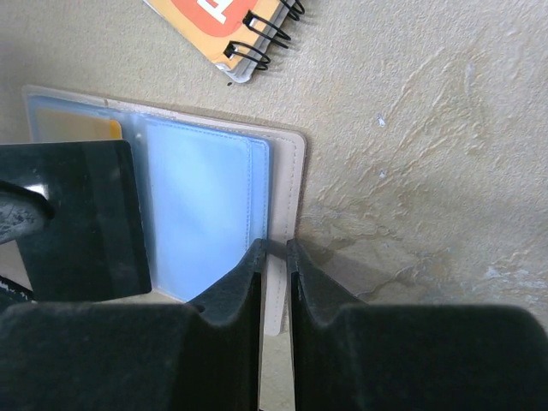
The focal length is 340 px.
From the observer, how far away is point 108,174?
15.5cm

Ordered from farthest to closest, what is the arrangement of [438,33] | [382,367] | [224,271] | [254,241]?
1. [224,271]
2. [254,241]
3. [438,33]
4. [382,367]

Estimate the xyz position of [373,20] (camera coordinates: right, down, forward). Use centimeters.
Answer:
(3.1, -6.3, 11.1)

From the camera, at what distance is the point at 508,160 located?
0.11 m

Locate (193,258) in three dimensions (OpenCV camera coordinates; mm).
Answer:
(-44, 24, 171)

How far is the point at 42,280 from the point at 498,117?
200 mm

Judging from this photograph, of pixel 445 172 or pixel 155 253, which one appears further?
pixel 155 253

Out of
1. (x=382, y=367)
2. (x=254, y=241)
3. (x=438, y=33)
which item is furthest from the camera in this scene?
(x=254, y=241)

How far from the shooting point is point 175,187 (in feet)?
0.52

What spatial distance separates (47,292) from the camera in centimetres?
16.0

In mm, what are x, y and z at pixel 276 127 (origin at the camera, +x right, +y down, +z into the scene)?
(-1, -34, 136)

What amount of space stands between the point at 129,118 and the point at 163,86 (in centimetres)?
2.4

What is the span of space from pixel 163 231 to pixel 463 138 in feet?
0.46

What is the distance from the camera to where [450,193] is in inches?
4.75

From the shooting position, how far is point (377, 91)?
0.12 metres

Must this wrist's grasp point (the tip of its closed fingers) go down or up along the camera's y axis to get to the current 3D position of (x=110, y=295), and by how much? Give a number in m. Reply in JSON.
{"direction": "down", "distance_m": 0.028}

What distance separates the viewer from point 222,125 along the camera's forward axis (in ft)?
0.47

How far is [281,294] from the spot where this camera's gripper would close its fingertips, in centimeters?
2.7

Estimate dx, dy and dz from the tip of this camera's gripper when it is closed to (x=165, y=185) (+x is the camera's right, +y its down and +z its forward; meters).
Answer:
(-0.053, -0.028, 0.011)

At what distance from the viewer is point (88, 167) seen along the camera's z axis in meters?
0.15

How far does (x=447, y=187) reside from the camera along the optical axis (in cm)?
12.1

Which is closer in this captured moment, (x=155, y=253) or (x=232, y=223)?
(x=232, y=223)

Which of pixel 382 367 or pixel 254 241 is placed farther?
pixel 254 241

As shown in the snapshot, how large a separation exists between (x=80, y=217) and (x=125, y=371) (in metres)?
0.15

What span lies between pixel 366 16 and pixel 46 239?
0.16m

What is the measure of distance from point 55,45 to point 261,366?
0.644ft

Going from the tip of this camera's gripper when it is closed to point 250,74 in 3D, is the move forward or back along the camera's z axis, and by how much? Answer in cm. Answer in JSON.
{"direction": "back", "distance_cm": 2.1}
